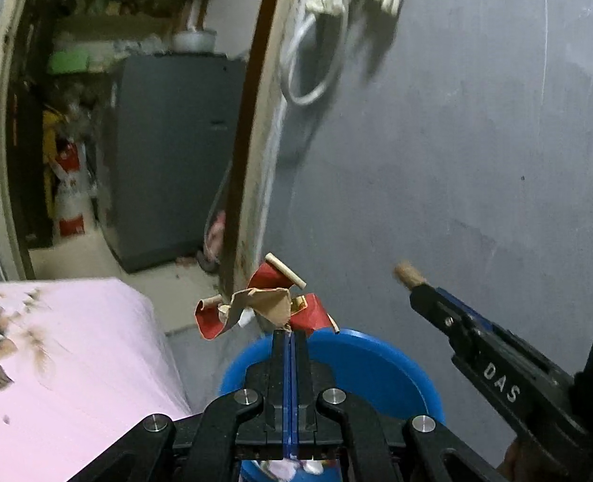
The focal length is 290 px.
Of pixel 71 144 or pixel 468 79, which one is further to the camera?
pixel 71 144

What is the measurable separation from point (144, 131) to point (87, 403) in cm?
93.1

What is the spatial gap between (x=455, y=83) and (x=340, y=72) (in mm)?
324

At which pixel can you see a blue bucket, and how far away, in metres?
(383, 371), 0.376 metres

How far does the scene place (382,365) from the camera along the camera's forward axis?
37.8 cm

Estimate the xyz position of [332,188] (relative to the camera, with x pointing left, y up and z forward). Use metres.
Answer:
(-0.098, 0.145, 0.788)

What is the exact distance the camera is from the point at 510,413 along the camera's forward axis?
0.07m

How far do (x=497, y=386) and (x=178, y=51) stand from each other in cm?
120.4

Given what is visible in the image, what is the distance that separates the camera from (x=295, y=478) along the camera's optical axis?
1.258 feet

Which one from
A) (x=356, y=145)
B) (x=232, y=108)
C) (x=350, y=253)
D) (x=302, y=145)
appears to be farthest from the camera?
(x=232, y=108)

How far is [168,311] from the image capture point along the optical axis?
93.0cm

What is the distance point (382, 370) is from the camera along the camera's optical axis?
1.236ft

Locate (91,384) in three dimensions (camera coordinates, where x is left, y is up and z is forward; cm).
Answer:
(14.4, -9.8, 14.8)

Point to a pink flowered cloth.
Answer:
[23, 371]

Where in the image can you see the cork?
[404,273]

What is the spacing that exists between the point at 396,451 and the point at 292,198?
2.864ft

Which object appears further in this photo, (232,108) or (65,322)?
(232,108)

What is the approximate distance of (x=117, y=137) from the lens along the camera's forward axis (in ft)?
2.56

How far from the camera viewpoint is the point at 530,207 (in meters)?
0.42

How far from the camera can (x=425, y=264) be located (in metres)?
0.61
